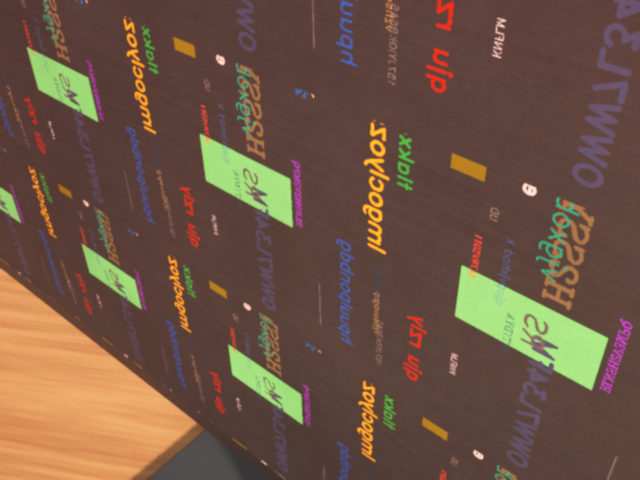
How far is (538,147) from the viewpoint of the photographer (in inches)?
5.96

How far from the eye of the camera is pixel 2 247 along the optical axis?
413 mm

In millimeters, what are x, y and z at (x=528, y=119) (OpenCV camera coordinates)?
(40, -23, 150)

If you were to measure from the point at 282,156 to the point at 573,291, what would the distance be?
3.33 inches

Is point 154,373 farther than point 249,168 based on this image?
Yes

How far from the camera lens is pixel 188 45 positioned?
0.21m

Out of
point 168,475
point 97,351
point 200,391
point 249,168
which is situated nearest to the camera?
point 249,168

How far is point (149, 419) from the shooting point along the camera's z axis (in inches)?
18.26

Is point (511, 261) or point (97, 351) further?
point (97, 351)

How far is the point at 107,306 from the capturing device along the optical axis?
1.157 feet

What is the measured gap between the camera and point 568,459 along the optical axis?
192mm

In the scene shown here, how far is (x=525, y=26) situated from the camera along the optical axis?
0.14 metres

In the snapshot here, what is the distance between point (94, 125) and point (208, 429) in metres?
0.15

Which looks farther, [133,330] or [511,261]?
[133,330]

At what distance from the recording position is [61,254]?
0.36 metres

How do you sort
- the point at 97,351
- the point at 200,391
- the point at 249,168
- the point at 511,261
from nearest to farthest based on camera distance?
the point at 511,261, the point at 249,168, the point at 200,391, the point at 97,351

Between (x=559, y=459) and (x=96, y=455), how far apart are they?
1.054ft

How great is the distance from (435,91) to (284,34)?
4.3cm

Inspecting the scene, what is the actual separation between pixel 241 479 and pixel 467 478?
8.66 inches

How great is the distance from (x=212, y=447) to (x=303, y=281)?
236 mm

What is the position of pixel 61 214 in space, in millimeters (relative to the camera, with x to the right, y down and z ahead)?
(-112, -11, 334)

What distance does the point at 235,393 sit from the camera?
0.31 meters

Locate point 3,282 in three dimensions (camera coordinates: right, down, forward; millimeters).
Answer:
(-229, 31, 560)
